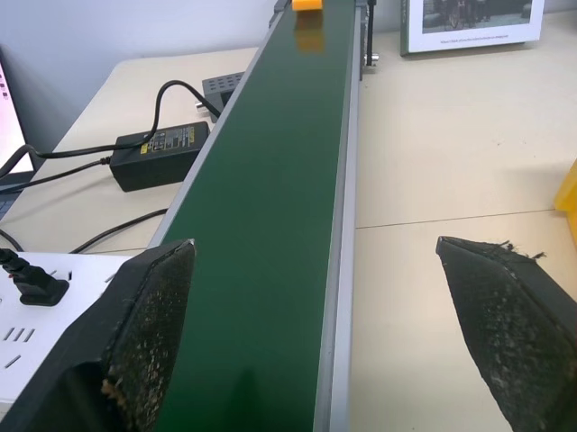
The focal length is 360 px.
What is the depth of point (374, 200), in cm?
28.9
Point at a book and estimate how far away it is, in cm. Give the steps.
Position in the image: (434, 24)
Opposite edges: (401, 27), (540, 27)
Size in pixels = 540 − 401 = 139 px
Physical size ≈ 17.3 cm
Distance = focal length × physical size / size in pixels = 360 × 17.3 / 139 = 44.8 cm
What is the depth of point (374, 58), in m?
0.44
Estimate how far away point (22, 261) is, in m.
0.20
